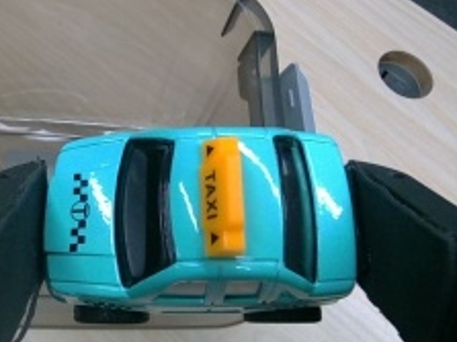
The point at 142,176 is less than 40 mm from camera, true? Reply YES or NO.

NO.

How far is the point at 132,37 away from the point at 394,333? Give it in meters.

0.251 m.

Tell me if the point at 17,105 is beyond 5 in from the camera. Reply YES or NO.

YES.

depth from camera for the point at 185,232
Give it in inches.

3.1 in.

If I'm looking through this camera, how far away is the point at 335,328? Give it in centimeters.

30.2 cm.

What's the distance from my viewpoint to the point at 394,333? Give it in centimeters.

31.2 cm.

